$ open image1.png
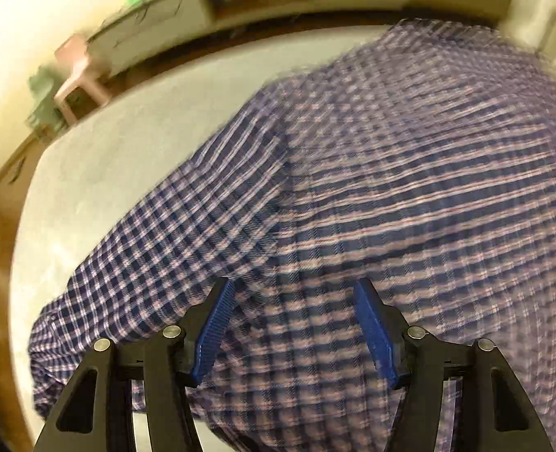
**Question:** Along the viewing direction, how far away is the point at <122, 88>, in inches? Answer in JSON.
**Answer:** {"answer_in": 43.8}

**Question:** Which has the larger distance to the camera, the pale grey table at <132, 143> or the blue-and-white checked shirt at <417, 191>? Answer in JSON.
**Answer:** {"answer": "pale grey table"}

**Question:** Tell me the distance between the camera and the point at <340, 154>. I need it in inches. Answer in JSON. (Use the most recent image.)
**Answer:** {"answer_in": 6.3}

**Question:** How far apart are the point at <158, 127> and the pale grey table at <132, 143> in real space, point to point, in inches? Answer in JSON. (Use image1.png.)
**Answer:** {"answer_in": 1.3}

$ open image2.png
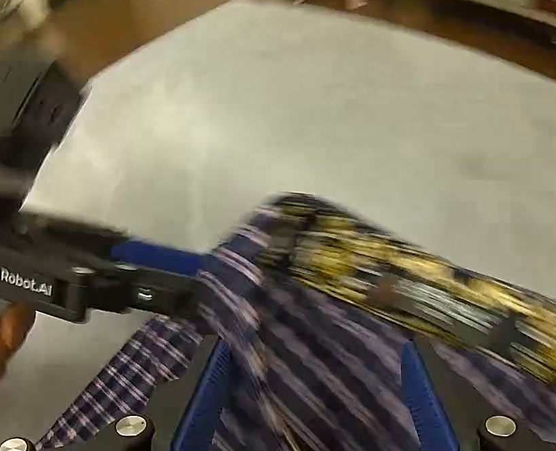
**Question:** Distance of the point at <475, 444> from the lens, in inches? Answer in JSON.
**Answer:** {"answer_in": 2.8}

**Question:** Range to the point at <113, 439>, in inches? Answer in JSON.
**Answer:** {"answer_in": 3.0}

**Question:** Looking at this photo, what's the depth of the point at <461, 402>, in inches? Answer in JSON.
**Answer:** {"answer_in": 3.3}

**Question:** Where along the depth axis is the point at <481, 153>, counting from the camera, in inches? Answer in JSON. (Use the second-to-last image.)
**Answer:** {"answer_in": 4.9}

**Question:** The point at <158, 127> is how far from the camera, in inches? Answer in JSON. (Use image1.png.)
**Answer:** {"answer_in": 8.4}

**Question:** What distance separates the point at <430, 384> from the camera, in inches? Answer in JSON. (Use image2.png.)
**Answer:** {"answer_in": 3.6}

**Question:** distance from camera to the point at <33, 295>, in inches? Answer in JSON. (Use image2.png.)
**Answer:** {"answer_in": 5.8}

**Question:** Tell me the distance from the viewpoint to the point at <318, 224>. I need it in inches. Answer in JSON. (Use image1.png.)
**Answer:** {"answer_in": 5.5}

